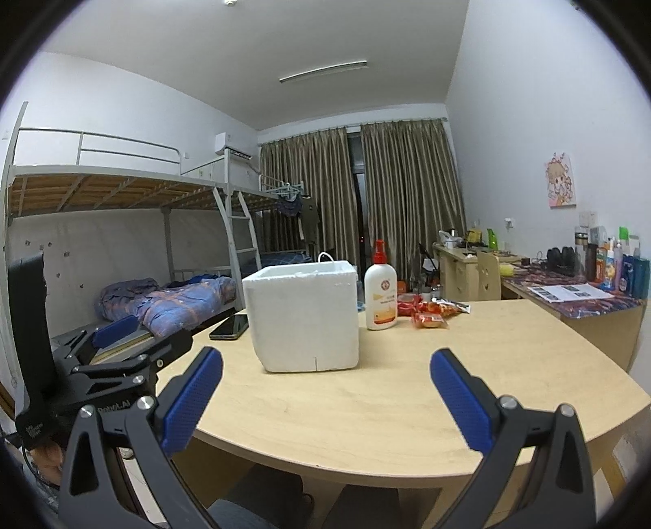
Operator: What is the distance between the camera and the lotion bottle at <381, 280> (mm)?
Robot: About 524 mm.
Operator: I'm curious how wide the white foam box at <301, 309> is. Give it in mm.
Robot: About 159 mm across.
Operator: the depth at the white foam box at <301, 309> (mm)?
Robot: The white foam box at <301, 309> sits about 348 mm away.
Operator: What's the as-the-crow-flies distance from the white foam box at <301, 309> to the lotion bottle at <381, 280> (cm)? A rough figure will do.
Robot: I'd say 24 cm.
